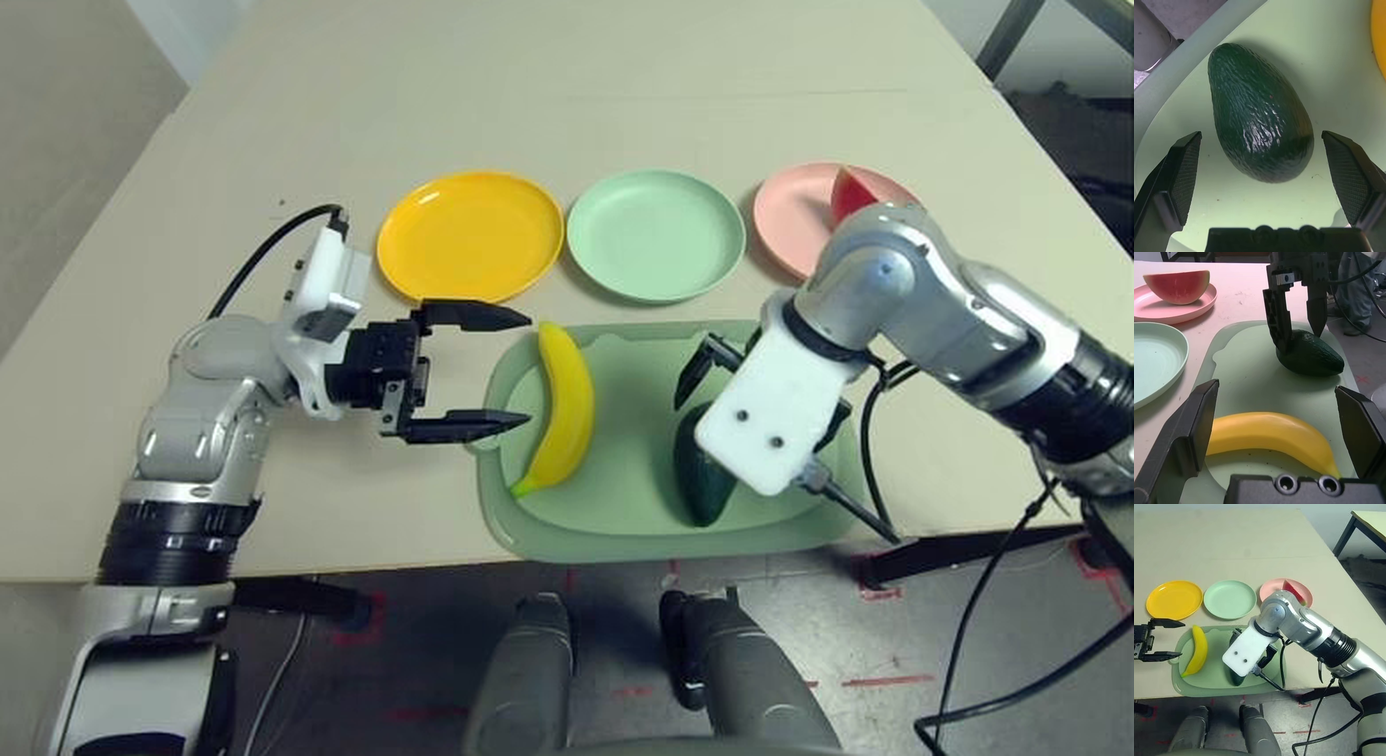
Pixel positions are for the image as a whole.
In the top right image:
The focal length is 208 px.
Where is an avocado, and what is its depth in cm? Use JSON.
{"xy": [1259, 134], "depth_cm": 11.8}
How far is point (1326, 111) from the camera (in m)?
0.173
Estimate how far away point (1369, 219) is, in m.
0.077
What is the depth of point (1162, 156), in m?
0.169
